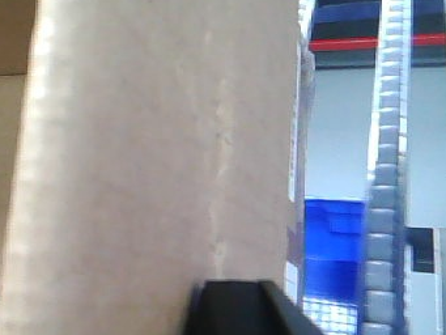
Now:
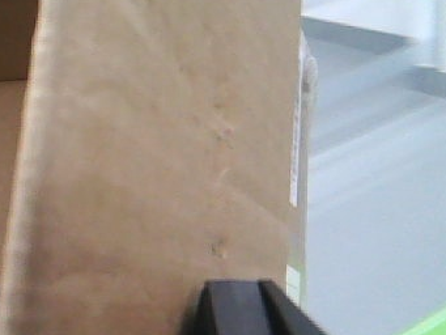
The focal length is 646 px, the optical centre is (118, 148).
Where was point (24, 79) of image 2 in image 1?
[19, 76]
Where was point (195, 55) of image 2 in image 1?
[191, 52]
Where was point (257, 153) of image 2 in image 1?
[255, 152]
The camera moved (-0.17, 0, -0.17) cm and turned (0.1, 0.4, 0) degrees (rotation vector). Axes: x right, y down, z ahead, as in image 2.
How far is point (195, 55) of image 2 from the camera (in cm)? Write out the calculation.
In image 1: (191, 52)
Lens distortion: small
Without the rotation = (191, 52) rotated by (-0.1, -0.4, 0) degrees = (186, 53)
Parallax in x = 186 - 195 = -9 px, too small to triangulate
Depth ≈ 11.7 cm
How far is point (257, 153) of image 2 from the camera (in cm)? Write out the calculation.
In image 1: (255, 152)
Lens distortion: small
Without the rotation = (255, 152) rotated by (-0.1, -0.4, 0) degrees = (250, 153)
Parallax in x = 250 - 257 = -7 px, too small to triangulate
Depth ≈ 16.2 cm
